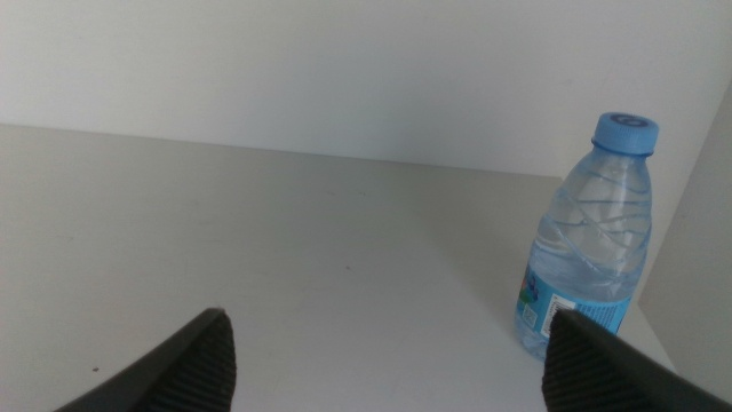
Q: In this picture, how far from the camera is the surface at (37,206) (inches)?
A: 18.0in
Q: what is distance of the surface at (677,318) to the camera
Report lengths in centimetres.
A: 60.7cm
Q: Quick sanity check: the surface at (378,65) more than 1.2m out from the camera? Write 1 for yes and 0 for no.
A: 0
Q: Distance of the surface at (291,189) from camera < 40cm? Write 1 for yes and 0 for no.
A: 0
